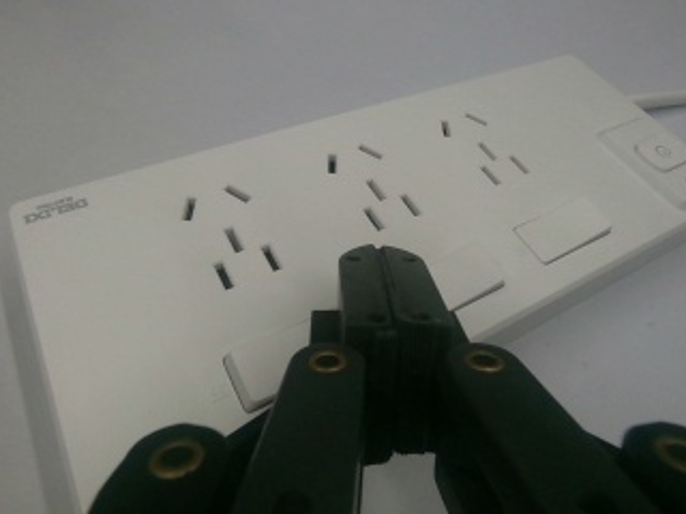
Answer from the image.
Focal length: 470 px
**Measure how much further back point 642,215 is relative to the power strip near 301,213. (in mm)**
by 21 mm

